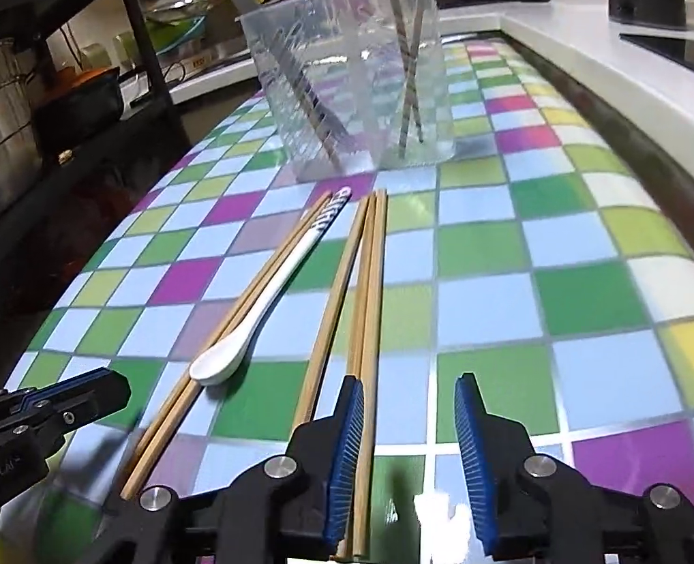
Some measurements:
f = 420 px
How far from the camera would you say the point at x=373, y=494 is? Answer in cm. 13.8 centimetres
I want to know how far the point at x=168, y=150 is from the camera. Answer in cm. 102.2 centimetres
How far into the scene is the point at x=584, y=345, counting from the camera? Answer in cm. 15.5 centimetres
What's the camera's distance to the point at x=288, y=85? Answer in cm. 30.5 centimetres
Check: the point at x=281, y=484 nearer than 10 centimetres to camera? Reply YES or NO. YES
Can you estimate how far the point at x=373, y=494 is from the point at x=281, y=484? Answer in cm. 8.0 centimetres
